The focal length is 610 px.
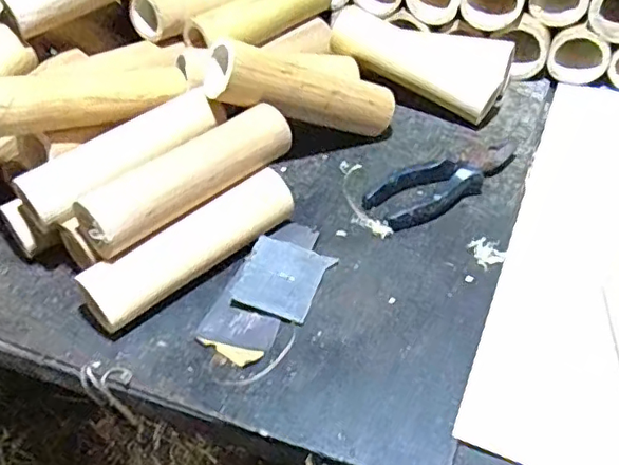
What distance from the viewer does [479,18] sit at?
65.2cm

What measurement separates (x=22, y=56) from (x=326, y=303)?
0.375 metres

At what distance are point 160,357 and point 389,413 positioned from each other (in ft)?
0.557

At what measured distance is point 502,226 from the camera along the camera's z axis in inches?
20.58

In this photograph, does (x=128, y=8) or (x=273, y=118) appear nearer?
(x=273, y=118)

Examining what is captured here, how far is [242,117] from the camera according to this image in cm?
50.9

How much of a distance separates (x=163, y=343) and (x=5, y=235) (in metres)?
0.201

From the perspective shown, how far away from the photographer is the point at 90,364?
0.438 metres

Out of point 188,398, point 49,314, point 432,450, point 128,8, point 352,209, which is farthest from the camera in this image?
point 128,8

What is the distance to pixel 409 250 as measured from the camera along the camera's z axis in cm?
50.4

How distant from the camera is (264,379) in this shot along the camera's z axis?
1.386 ft

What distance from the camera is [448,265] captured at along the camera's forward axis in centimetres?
48.9

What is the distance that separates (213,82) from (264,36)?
0.516 ft

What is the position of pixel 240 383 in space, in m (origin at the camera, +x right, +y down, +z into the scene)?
(-0.048, 0.104, 0.422)

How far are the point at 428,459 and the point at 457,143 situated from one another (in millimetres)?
340

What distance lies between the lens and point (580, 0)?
24.41 inches

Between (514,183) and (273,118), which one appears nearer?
(273,118)

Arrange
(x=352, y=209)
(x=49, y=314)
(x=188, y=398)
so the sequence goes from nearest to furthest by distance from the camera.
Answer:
1. (x=188, y=398)
2. (x=49, y=314)
3. (x=352, y=209)

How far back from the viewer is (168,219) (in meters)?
0.464

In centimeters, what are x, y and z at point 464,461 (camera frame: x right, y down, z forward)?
(9.5, 14.1, 37.4)

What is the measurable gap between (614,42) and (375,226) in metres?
0.339

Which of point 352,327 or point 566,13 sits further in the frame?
point 566,13

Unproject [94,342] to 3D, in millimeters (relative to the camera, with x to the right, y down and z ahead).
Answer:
(-160, 82, 453)
